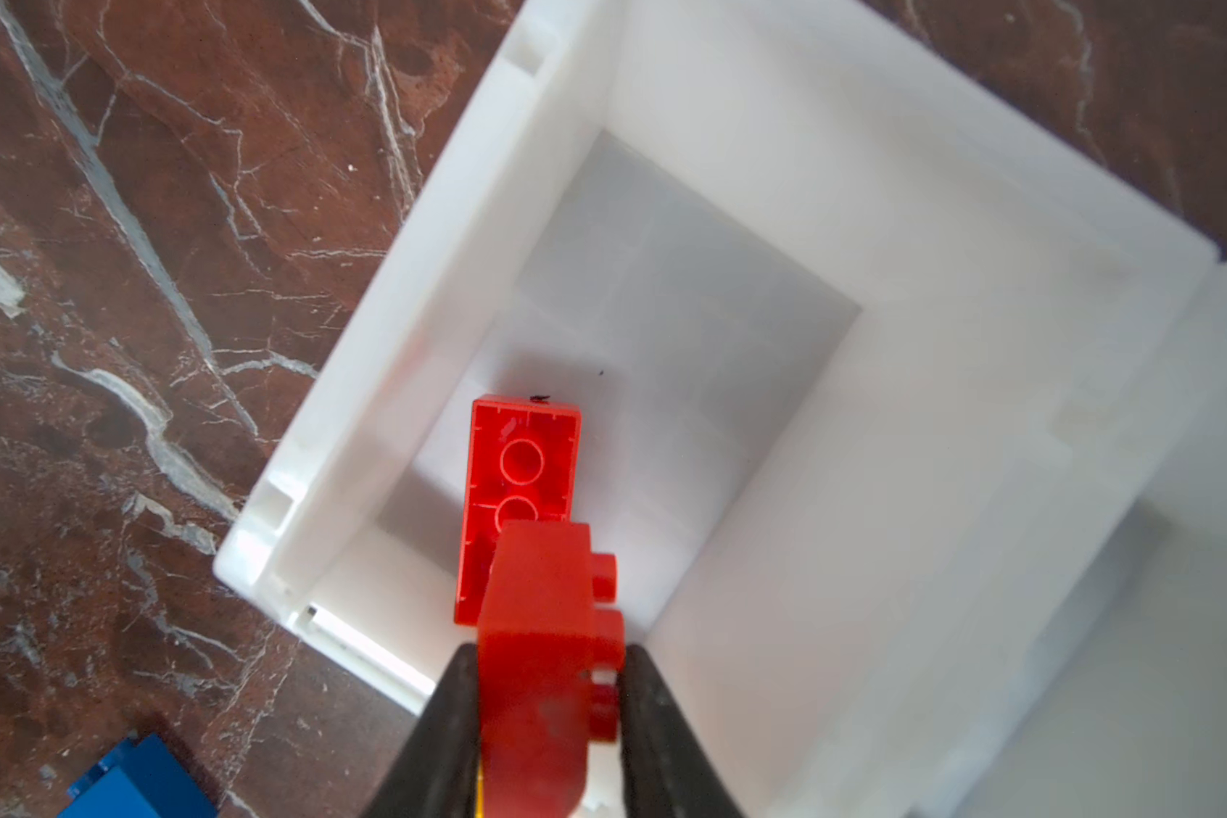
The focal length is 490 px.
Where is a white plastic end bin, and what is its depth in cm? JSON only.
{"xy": [835, 520], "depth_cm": 12.0}
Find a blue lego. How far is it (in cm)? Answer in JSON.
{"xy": [134, 783], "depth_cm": 16.9}
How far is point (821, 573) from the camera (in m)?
0.114
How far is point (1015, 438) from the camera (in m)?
0.089
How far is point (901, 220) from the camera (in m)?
0.109
